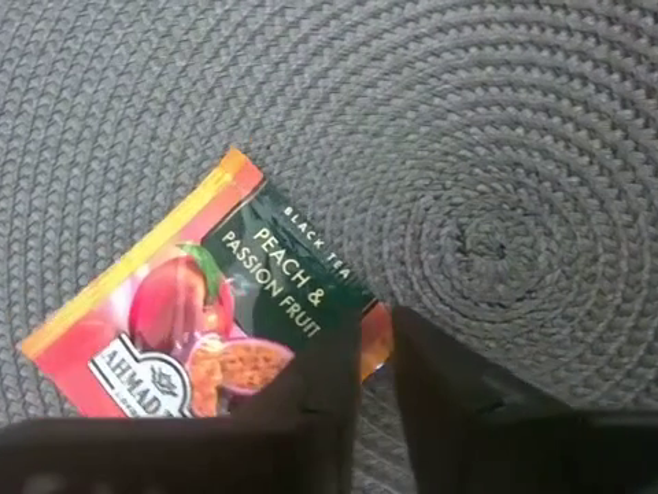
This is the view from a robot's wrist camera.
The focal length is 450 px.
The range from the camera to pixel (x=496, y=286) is 106 mm.
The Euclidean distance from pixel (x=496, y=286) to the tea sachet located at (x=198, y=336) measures 74 mm.
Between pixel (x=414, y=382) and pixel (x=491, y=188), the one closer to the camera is pixel (x=414, y=382).
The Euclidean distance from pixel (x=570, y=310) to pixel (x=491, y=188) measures 34 mm.
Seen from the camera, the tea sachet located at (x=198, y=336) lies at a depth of 111 mm.
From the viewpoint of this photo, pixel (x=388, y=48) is 114 mm away.
